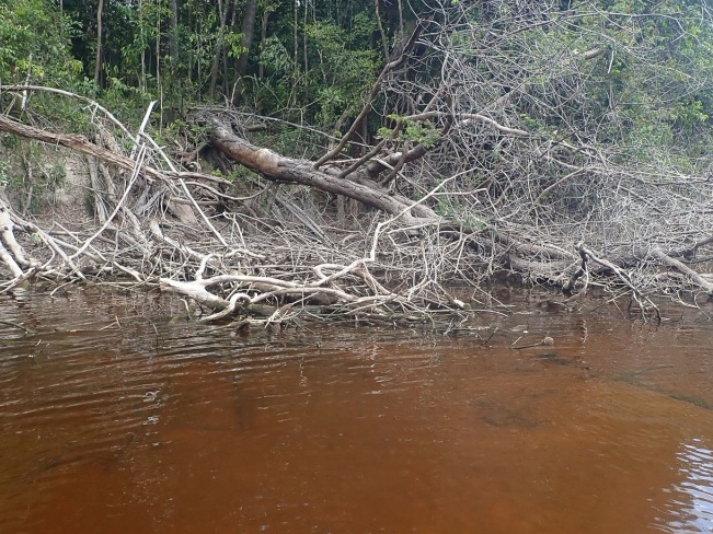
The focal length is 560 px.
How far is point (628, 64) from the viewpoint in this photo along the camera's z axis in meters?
8.26

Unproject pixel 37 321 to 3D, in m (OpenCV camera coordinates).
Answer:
(-3.00, 0.51, 5.40)

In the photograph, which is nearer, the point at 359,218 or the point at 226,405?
the point at 226,405

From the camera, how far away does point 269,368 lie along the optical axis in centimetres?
428

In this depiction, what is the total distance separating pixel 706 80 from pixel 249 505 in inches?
368

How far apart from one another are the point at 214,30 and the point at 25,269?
24.4ft

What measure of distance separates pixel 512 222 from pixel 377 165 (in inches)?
86.5

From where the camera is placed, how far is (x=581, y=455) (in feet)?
9.70

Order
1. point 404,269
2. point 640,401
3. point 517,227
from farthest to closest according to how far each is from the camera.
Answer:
1. point 517,227
2. point 404,269
3. point 640,401

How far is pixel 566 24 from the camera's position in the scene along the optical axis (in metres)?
7.18

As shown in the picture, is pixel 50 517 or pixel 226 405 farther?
pixel 226 405

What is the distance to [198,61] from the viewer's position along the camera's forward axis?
11.0m

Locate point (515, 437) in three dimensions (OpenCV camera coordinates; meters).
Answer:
(0.91, 0.97, 3.18)

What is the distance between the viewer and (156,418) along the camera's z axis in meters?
3.31

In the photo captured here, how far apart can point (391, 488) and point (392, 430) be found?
637 millimetres

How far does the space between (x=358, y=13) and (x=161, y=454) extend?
34.9 feet

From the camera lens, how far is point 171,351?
4580mm

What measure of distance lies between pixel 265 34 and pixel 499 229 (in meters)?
7.19

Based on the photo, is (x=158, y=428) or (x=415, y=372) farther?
(x=415, y=372)

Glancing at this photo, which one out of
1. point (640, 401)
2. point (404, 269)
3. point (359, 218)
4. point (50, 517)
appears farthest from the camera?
point (359, 218)

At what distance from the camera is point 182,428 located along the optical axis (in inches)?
125

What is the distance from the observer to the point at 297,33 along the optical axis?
38.2ft

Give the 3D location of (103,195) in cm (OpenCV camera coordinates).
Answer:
(-407, -116, 914)
